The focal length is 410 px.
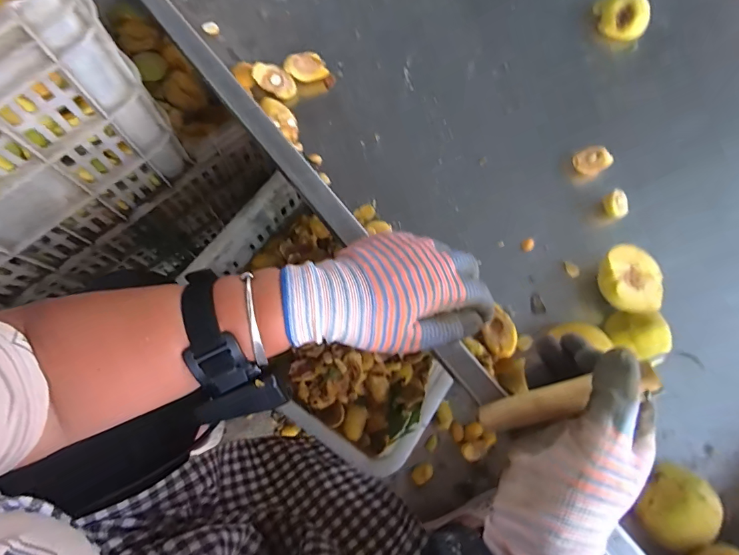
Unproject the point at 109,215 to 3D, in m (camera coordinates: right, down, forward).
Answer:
(-0.327, -0.078, 0.520)

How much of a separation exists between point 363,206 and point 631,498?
12.20 inches

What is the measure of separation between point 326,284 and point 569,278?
0.250 meters

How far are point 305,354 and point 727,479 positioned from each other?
0.429 meters

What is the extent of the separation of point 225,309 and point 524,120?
15.03 inches

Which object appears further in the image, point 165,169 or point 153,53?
point 153,53

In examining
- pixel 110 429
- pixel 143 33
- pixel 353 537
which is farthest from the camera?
pixel 143 33

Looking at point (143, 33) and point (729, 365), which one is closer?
point (729, 365)

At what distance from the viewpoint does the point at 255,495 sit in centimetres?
49.2

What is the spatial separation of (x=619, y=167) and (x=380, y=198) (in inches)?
10.35

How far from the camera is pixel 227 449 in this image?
48.7 cm

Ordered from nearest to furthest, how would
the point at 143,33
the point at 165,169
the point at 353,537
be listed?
the point at 353,537, the point at 165,169, the point at 143,33

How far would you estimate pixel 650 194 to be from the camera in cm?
44.0

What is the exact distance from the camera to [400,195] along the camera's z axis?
0.429 metres

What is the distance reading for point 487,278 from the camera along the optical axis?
402mm

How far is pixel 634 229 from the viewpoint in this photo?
1.399ft

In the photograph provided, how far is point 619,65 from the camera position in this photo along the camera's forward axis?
0.482 metres

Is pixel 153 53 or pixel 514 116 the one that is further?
pixel 153 53

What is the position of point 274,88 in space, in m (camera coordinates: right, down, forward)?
(-0.103, -0.205, 0.448)

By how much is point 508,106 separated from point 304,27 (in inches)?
10.07

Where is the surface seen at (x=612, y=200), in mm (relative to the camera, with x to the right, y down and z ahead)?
(243, -77, 413)

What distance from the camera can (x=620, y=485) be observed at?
0.736 feet

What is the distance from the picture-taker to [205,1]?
497 mm
